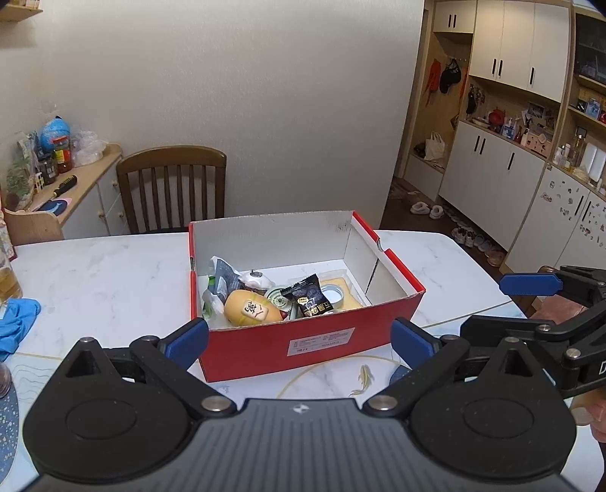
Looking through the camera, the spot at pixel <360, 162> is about 132.1 centimeters away.
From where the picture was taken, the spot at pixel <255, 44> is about 86.8 centimeters away.
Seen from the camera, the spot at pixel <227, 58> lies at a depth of 87.3 centimeters.
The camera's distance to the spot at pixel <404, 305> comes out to 33.0 centimeters.
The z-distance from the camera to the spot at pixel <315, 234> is 49.5 centimeters.
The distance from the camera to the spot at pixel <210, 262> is 45.5 centimeters.
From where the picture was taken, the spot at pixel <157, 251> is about 51.1 centimeters away.
